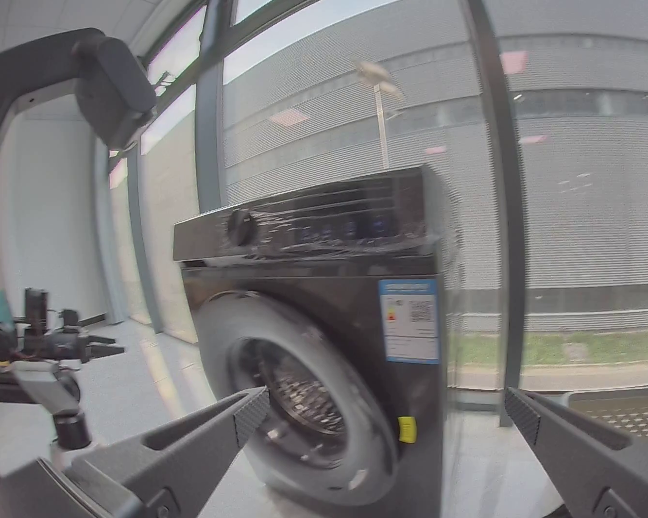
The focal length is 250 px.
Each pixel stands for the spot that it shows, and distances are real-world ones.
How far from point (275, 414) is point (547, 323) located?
93.1 cm

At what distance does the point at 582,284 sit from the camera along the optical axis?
22.67 inches

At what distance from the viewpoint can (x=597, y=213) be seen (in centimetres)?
51.8

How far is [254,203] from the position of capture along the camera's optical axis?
0.39 metres

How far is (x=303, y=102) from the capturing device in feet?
3.55

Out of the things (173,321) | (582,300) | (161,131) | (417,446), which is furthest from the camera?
(173,321)

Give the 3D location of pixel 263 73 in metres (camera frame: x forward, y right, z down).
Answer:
(1.199, -0.370, -0.991)

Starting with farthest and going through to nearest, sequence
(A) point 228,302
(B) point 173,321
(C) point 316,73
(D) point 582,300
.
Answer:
(B) point 173,321
(C) point 316,73
(D) point 582,300
(A) point 228,302

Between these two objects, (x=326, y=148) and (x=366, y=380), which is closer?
(x=366, y=380)

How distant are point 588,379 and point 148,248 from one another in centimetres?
311.2

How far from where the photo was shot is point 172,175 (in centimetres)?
171.4

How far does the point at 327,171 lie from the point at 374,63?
49.8 centimetres

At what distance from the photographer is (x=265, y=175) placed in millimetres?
1279

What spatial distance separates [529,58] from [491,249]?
2.354 feet

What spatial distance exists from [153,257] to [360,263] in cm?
241.9

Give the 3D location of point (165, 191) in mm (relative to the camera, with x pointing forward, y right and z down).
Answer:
(1810, -1228, -506)

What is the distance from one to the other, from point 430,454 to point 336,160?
1.03 meters

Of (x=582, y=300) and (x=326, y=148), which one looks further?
(x=326, y=148)

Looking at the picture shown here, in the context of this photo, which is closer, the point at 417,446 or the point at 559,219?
the point at 417,446

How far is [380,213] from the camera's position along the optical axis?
0.27m

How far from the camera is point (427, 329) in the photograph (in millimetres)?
267

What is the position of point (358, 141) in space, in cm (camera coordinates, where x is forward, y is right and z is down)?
(96.3, 12.6, -47.4)

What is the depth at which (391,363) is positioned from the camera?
0.990 feet
